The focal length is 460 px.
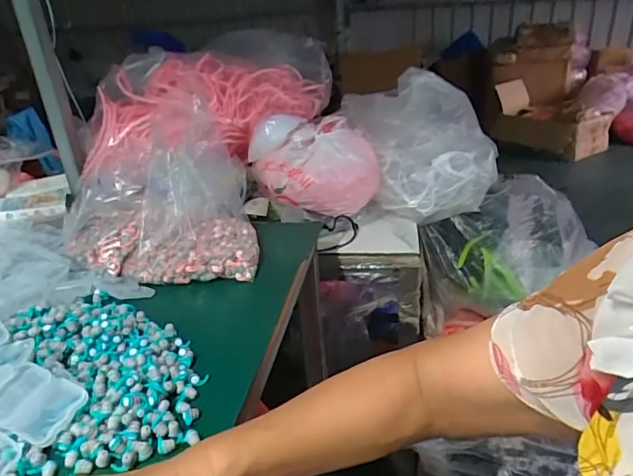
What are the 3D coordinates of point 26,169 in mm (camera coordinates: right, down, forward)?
(-626, -149, 1000)

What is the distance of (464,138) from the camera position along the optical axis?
3.682 feet

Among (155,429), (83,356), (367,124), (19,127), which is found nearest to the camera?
(155,429)

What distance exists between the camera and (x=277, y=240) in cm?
80.6

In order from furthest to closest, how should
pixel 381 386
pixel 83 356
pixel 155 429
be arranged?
1. pixel 83 356
2. pixel 155 429
3. pixel 381 386

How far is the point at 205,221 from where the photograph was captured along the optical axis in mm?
737

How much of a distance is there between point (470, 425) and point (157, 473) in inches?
9.12

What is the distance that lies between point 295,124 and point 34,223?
20.76 inches

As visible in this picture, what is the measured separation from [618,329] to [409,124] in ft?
2.771

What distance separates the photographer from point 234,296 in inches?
27.51

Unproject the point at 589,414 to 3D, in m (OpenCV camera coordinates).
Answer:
(0.153, 0.099, 0.260)

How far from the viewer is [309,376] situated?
101.1cm

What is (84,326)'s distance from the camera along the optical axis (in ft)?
1.753

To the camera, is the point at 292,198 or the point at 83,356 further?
the point at 292,198

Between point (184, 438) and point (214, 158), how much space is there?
476 millimetres

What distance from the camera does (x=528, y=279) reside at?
911mm

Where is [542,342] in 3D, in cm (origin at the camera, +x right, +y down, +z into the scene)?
(13.9, 6.4, 28.5)

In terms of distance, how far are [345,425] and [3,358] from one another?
363 millimetres

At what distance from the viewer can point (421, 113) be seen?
3.327 feet

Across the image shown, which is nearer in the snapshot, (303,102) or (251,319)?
(251,319)

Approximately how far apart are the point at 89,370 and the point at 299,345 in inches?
21.38

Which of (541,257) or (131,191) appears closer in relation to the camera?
(131,191)

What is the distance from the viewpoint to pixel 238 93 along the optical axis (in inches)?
38.30
